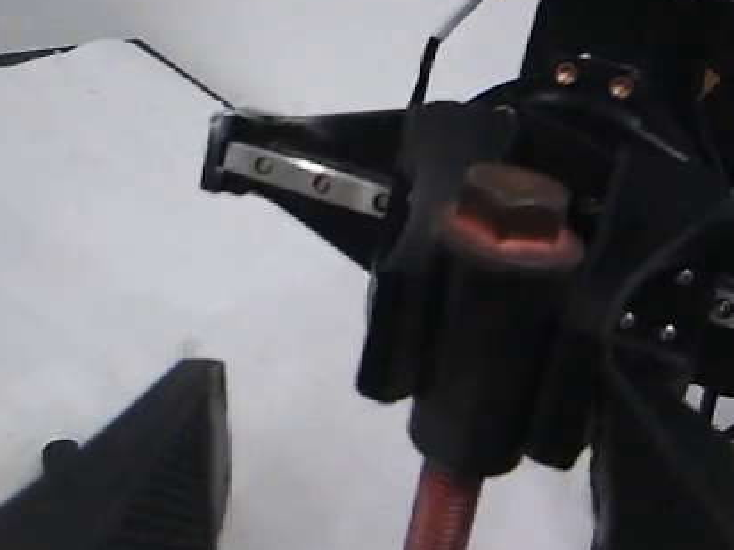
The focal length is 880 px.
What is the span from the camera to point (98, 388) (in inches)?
20.62

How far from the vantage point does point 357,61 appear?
0.788 metres

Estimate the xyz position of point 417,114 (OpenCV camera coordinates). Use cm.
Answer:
(1.0, -3.3, 17.6)

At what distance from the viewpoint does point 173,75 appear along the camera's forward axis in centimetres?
92.3

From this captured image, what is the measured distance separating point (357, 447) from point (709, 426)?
503mm

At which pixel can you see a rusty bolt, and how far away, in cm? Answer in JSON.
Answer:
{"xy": [515, 221], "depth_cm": 12.1}

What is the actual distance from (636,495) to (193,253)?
23.41 inches

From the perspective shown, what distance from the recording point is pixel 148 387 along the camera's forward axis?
108 millimetres

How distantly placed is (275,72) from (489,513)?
0.452 meters

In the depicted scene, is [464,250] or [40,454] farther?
[464,250]

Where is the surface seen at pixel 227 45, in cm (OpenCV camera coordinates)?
(-13.6, -22.3, 84.1)

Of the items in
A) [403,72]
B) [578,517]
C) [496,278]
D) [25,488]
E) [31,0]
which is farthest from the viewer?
[31,0]

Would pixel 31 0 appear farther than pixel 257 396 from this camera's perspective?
Yes

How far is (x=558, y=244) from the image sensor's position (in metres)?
0.124

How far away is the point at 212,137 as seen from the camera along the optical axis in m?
0.204

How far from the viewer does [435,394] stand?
12.9 centimetres

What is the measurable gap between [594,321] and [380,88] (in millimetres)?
694

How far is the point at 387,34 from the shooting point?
2.505 ft

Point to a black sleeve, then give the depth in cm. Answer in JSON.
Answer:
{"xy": [485, 385], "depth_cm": 12.4}
